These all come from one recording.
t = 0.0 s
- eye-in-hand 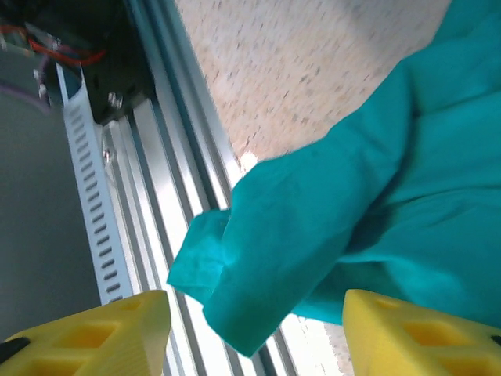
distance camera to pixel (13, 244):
13.2 inches.
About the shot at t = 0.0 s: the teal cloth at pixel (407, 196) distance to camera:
5.5 inches.
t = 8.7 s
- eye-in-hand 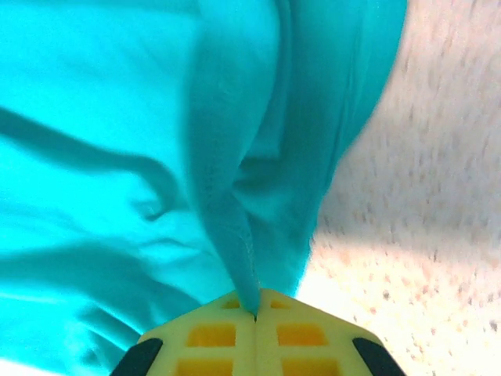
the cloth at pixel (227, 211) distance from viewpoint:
5.8 inches.
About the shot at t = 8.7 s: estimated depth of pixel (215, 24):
5.5 inches.
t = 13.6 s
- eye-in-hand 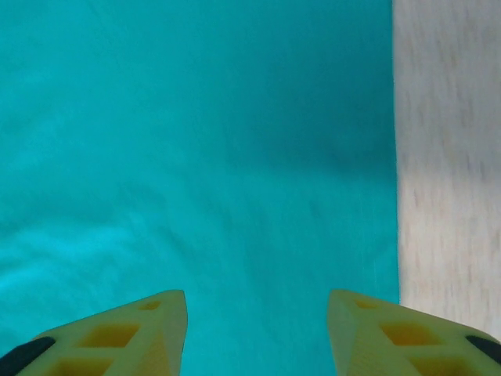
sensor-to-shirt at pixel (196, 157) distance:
7.3 inches.
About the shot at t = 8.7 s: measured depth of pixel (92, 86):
6.0 inches.
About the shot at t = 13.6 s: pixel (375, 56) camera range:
6.2 inches.
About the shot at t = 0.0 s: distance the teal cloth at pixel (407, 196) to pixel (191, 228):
5.5 inches.
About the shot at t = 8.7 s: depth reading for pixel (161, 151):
6.1 inches.
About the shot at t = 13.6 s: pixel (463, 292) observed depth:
6.1 inches.
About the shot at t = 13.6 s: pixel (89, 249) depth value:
8.2 inches.
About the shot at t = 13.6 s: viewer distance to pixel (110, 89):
7.8 inches.
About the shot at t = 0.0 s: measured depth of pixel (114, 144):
11.1 inches.
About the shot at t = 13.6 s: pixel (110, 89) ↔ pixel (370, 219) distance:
7.0 inches.
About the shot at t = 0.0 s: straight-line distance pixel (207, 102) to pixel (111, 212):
5.2 inches.
